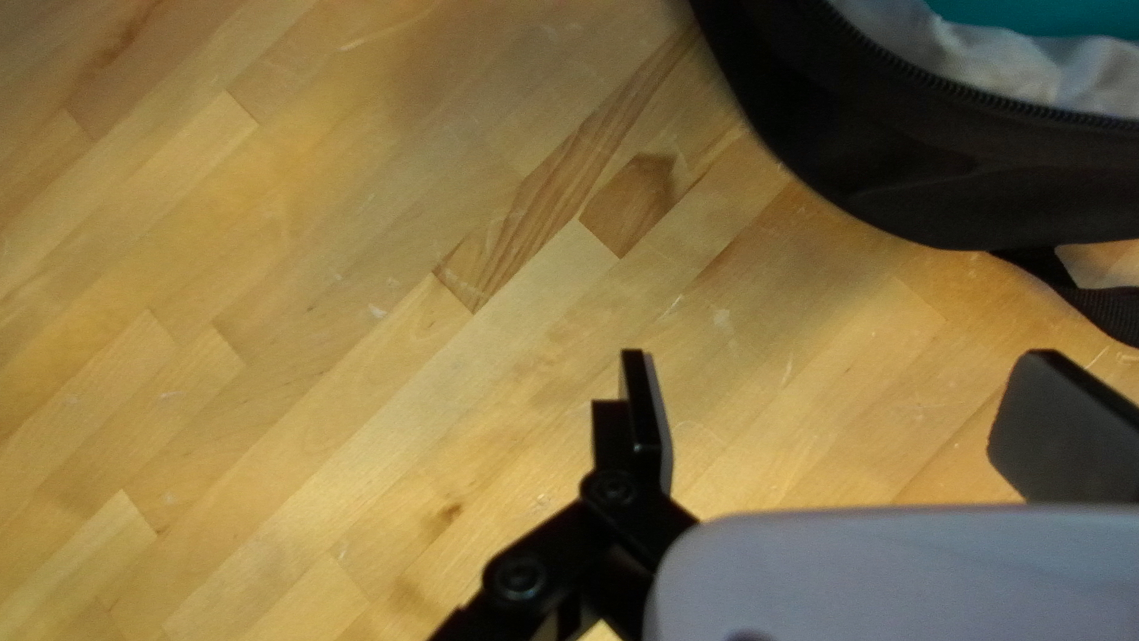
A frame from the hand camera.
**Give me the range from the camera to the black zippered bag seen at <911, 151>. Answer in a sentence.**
Relative to the camera, the black zippered bag seen at <911, 151> sits at a depth of 21.2 centimetres.

